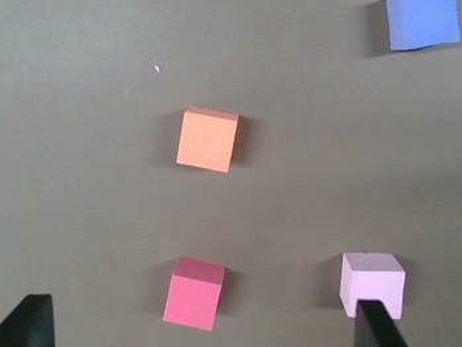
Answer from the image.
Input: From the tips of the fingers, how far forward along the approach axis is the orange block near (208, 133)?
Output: Roughly 41.0 centimetres.
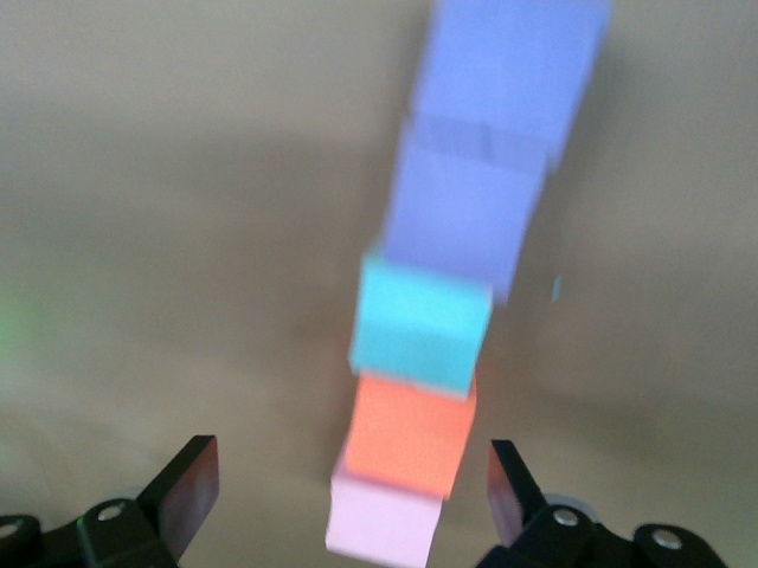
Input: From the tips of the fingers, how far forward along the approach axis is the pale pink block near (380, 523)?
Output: Roughly 9.5 centimetres.
